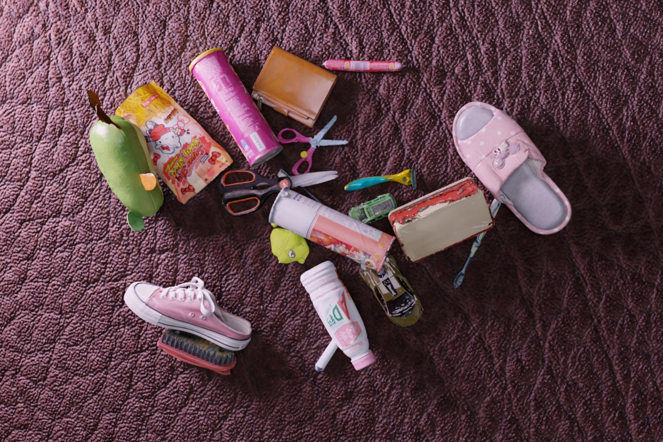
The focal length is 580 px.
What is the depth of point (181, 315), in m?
1.00
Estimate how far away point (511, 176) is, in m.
0.98
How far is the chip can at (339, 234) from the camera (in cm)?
100.8
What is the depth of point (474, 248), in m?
1.04
